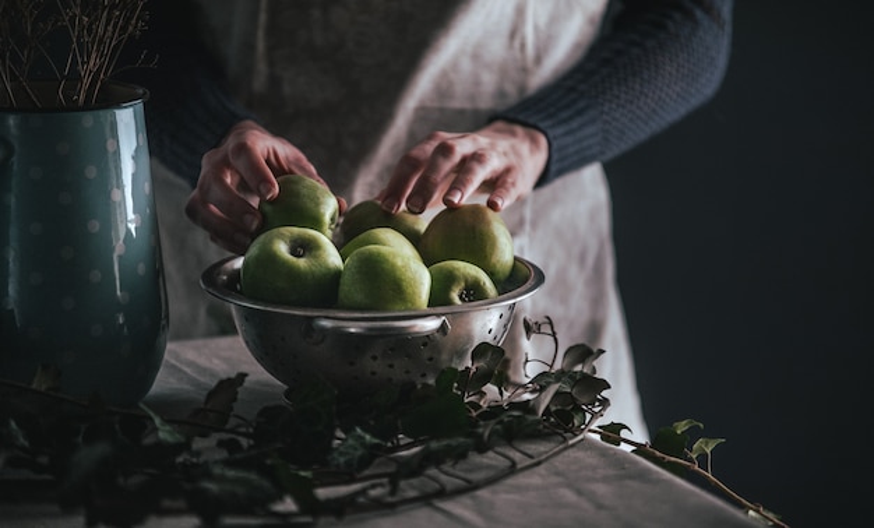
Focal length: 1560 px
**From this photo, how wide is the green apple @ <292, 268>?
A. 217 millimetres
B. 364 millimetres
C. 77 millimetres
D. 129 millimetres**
C

